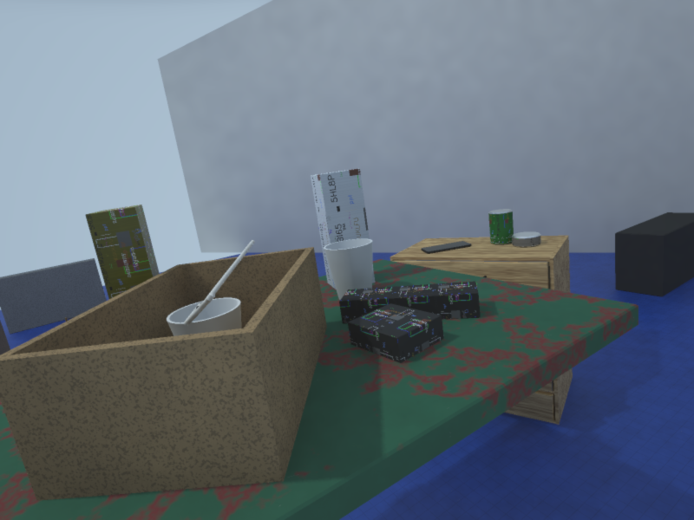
Prompt: Camera-wise, the box near (396, 331) or the cup near (350, 264), which is closer? Answer in a sentence.
Response: Between the box near (396, 331) and the cup near (350, 264), the lens is nearest to the box.

Prompt: Please compute the straight-line distance between point (689, 225) and the cup near (350, 264). I need it in cm. A rough figure will do. Answer in a sentence.
Response: Point (689, 225) and the cup near (350, 264) sit about 225 cm from each other.

Prompt: How long would a straight line from point (181, 425) to the box near (396, 331) be in cm? A rough figure will do. Answer in a sentence.
Response: The 3D distance between point (181, 425) and the box near (396, 331) comes to 25 cm.

Prompt: Point (181, 425) nearer to the lens than point (238, 292)? Return a boolean.
Response: true

Prompt: depth from camera for point (356, 310)
I need it in cm. A rough figure will do. Answer in a sentence.
Response: Seen from the camera, point (356, 310) lies at a depth of 59 cm.

Prompt: What is the depth value of point (374, 334) in cm? A rough figure will do. Answer in a sentence.
Response: The depth of point (374, 334) is 48 cm.

Prompt: From the viewpoint of this shot, is point (137, 296) under 84 cm away? Return a boolean.
Response: true

Prompt: How far is point (425, 282) away from point (238, 292) in cm? A rough figure will do. Answer in a sentence.
Response: In the real scene, point (425, 282) and point (238, 292) are separated by 34 cm, point to point.

